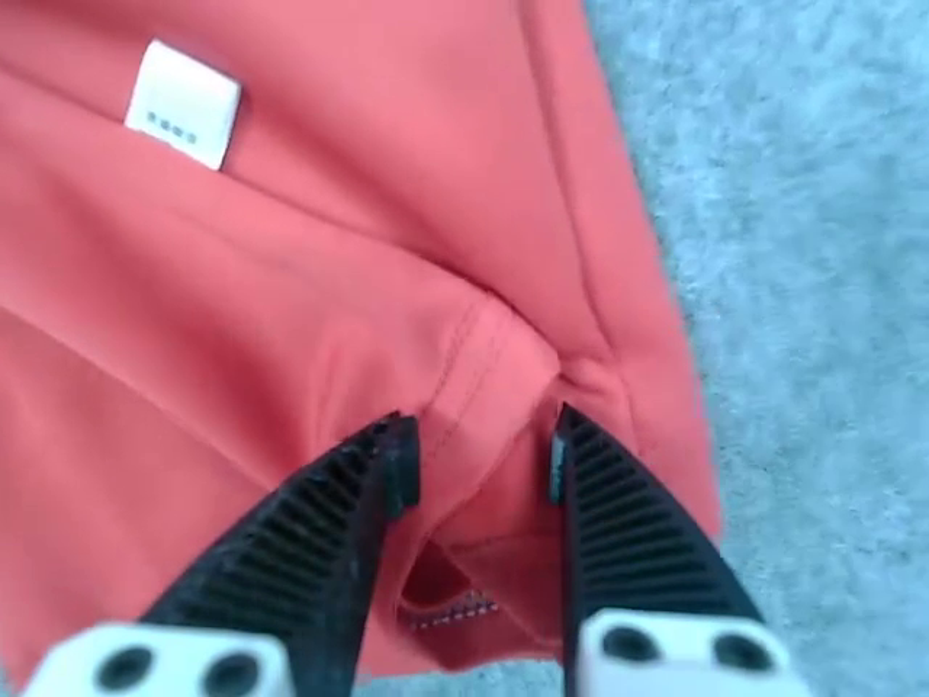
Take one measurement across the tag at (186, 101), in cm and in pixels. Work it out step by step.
Real span ≈ 1.7 cm
Edges: (166, 143), (205, 64)
Apparent span = √((205 - 166)² + (143 - 64)²) = 88 px
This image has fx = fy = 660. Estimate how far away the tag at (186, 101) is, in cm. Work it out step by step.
Distance from the camera = focal length × real span / apparent span = 660 × 1.7 / 88 = 12.8 cm
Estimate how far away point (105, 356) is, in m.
0.131
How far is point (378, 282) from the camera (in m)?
0.130
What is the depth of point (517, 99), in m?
0.116
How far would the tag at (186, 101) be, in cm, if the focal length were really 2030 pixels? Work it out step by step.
Distance from the camera = focal length × real span / apparent span = 2030 × 1.7 / 88 = 39.2 cm
